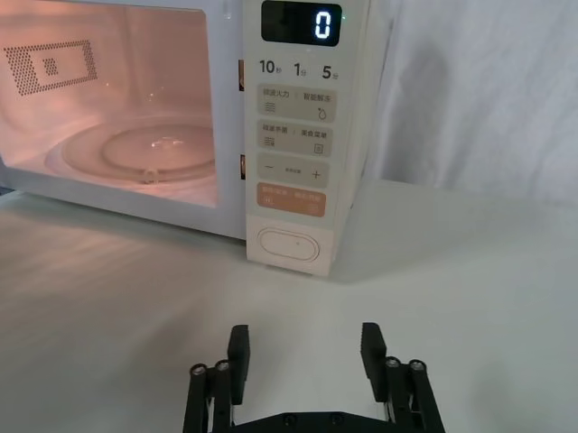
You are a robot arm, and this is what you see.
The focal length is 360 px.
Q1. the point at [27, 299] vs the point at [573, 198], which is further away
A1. the point at [573, 198]

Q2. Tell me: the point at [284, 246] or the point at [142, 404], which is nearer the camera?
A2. the point at [142, 404]

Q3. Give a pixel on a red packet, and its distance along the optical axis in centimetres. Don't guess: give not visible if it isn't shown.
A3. not visible

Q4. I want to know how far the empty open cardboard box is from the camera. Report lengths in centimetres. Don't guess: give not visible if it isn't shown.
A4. not visible

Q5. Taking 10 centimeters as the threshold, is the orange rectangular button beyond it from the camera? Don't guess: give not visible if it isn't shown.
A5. yes

